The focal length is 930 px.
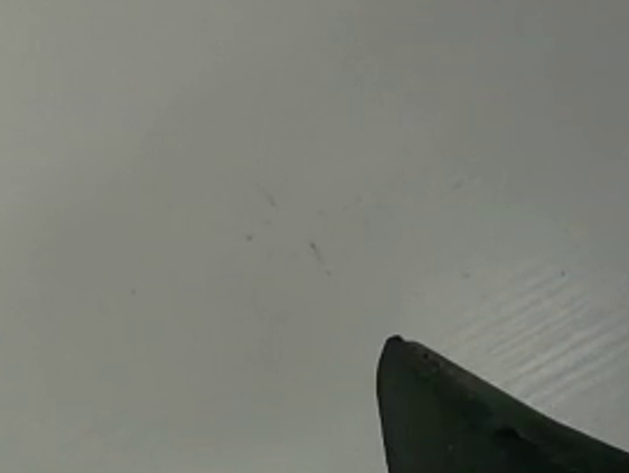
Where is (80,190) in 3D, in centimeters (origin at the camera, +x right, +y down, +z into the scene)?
(-11.0, -2.2, 42.8)

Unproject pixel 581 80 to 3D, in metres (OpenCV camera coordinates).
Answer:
(0.107, -0.063, 0.402)

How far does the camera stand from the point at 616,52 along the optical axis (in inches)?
15.85

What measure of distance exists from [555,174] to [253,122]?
0.422ft

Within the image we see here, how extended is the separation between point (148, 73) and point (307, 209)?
0.104 m

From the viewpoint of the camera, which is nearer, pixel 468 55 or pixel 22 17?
pixel 468 55

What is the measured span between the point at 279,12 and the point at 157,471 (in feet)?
0.703

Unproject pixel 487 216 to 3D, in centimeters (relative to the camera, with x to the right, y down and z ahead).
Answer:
(6.9, -0.8, 39.4)

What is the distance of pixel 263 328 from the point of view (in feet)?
1.305

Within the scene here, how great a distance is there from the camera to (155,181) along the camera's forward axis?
423 mm

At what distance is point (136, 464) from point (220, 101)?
16.8cm

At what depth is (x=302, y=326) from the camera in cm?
39.6

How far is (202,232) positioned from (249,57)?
0.279 feet

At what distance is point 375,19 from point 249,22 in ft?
0.190

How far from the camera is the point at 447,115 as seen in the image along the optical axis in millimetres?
407

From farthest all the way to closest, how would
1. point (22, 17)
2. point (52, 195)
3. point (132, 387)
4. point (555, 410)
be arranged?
point (22, 17), point (52, 195), point (132, 387), point (555, 410)

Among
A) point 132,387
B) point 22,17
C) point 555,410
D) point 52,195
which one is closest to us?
point 555,410

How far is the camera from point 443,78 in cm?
41.2

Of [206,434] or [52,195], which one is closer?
[206,434]

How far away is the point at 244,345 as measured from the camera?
1.304ft

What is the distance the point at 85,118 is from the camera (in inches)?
17.21

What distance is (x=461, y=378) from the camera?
12.7 cm
